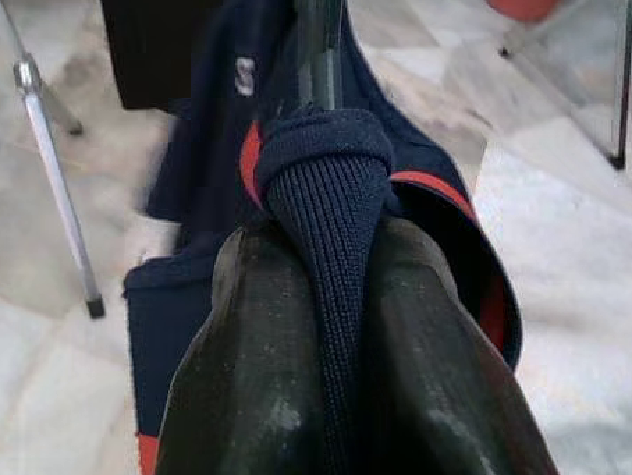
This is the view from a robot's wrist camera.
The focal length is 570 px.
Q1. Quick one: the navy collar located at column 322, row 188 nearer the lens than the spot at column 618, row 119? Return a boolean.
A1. true

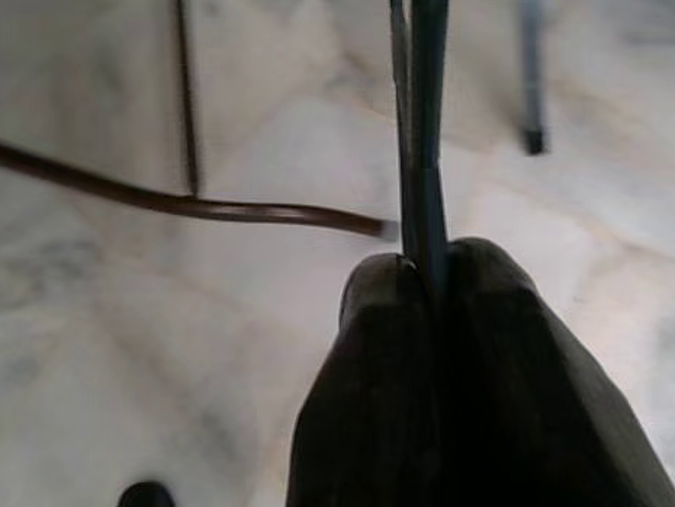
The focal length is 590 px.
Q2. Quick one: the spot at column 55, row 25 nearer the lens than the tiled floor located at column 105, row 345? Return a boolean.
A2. false

